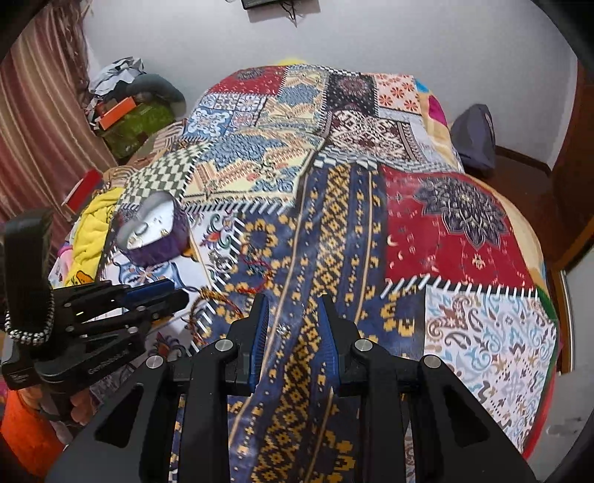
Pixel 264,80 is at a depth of 0.584 m.
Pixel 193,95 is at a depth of 1.342 m.
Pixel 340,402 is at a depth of 0.112 m.
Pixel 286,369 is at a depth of 0.157 m.
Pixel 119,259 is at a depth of 0.257 m.
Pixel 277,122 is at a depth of 0.510 m.
